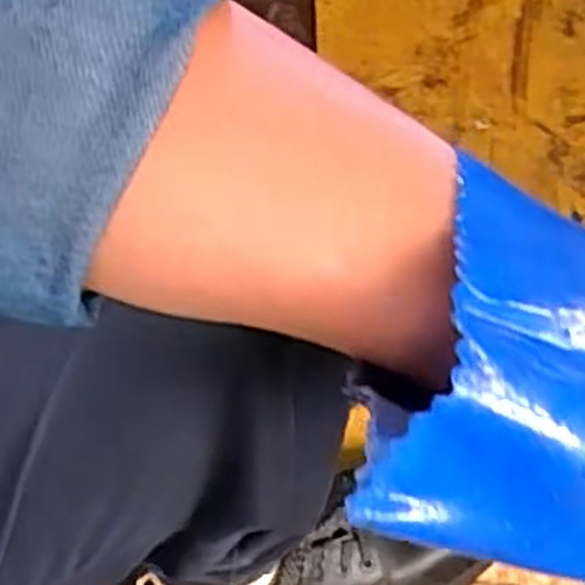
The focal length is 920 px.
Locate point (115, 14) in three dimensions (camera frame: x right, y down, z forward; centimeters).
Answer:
(-3.7, -5.9, 20.6)

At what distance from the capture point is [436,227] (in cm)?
20.8

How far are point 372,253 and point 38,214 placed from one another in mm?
75

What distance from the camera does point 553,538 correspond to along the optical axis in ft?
0.593

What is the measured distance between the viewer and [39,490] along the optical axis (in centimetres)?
30.9

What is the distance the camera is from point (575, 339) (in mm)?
189

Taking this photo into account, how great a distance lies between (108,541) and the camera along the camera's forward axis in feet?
1.071

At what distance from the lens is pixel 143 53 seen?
206 mm

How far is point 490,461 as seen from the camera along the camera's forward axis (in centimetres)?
17.3

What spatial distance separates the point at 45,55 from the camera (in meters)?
0.208

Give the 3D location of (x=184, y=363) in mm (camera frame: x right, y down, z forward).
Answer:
(-31, 21, 278)

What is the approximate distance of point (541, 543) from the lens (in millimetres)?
182

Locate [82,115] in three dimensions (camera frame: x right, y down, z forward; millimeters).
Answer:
(-44, -38, 207)
